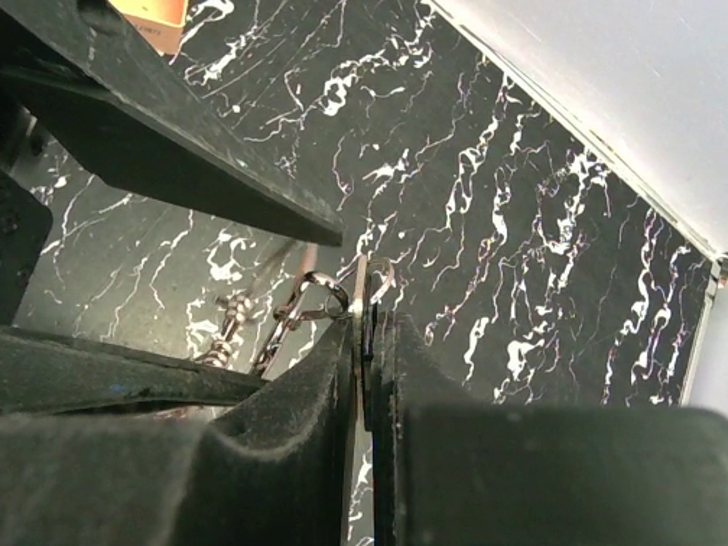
the spot at <722, 106> depth (inches): 23.4
camera range to the spot at <192, 139> (inches): 5.0
range the spot at <55, 210> to the spot at <722, 106> (inches): 26.0
the spot at <689, 68> depth (from camera) (inches): 22.8
farther one between the spot at <285, 395> and the spot at <210, 179>: spot at <210, 179>
the spot at <33, 239> distance from viewpoint (inches): 6.1
depth of the spot at <55, 210> (inches): 16.9
